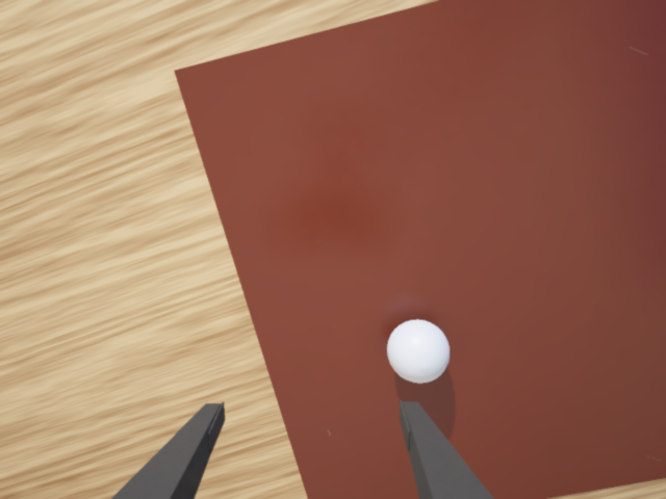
(1) Is it the case that point column 94, row 467 lies farther from the camera than point column 567, row 287? (yes/no)
Solution: Yes
(2) Report the depth value at the ball at column 418, row 351.
Solution: 24.5 cm
(3) Point column 354, row 412 — depth?
Solution: 30.1 cm
(4) From where this photo was taken, how far away is point column 39, row 22?
Solution: 23.6 cm
(5) What depth would a depth sensor at the camera report for point column 126, row 410?
Solution: 30.5 cm
(6) From this vantage point, how far off is point column 410, row 254?
Solution: 26.8 cm
